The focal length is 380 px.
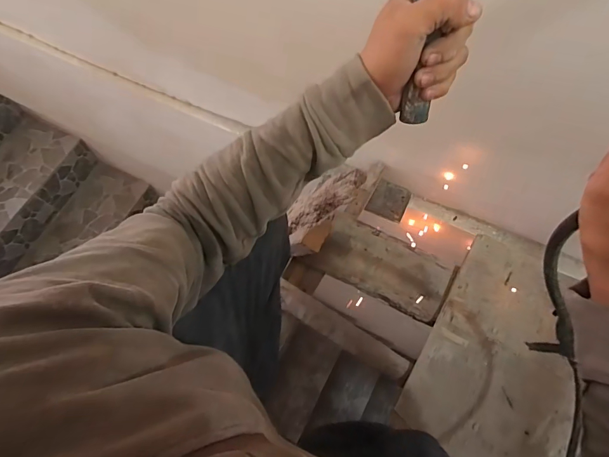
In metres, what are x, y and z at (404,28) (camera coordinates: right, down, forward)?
(0.076, -0.153, 0.292)

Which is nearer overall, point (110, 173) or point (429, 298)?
point (429, 298)

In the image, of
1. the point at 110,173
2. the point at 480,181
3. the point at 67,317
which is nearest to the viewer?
the point at 67,317

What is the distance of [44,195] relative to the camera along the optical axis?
187.9cm

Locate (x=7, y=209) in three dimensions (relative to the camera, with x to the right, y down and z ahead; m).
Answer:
(-1.405, -0.089, 1.810)

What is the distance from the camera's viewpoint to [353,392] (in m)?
2.559

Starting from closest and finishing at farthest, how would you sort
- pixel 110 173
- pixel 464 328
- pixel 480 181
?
pixel 464 328, pixel 480 181, pixel 110 173

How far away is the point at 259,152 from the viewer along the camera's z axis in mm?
358

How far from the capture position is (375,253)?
0.791 metres

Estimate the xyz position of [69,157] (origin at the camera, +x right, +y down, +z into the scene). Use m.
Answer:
(-1.180, -0.355, 1.918)

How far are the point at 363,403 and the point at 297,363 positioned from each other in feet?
1.725

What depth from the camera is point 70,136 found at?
190.4cm

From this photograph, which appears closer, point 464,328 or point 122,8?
point 464,328

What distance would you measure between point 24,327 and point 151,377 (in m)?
0.071

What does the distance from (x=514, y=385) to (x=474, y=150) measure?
1.474ft

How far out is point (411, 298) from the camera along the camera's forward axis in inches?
29.90

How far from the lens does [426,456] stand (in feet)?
1.160

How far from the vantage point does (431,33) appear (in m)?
0.307

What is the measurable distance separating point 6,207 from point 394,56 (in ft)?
6.983

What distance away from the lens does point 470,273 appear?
0.759 meters

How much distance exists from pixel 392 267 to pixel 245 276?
1.347ft

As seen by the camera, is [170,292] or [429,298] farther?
[429,298]

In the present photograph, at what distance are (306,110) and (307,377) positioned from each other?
91.60 inches
